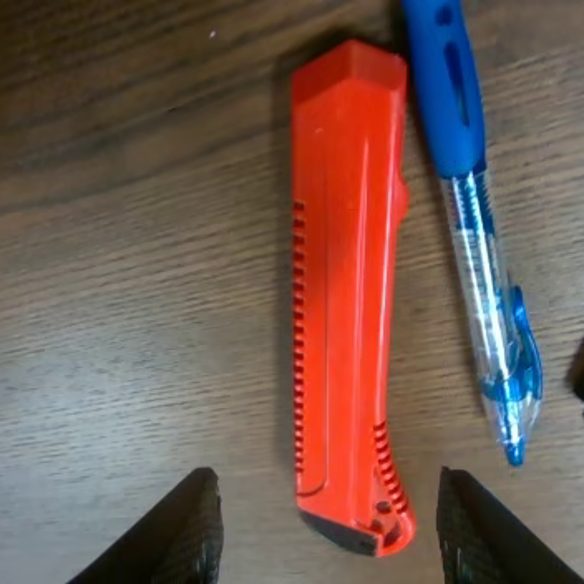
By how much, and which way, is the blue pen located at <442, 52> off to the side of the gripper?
2.1 centimeters to the right
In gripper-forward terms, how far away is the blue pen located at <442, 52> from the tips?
Around 4.2 centimeters
